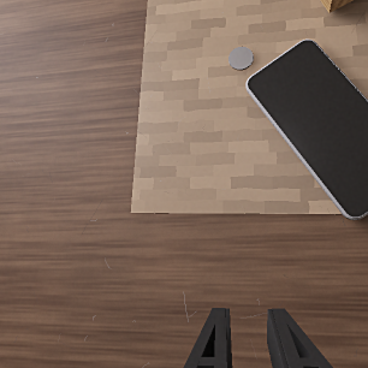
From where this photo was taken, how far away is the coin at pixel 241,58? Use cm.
30.7

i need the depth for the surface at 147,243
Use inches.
12.0

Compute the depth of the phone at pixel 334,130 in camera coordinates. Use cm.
26.4

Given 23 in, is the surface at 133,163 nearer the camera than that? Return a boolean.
true

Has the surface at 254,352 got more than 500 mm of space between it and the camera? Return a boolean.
false

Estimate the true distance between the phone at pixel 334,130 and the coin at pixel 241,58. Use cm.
11.1

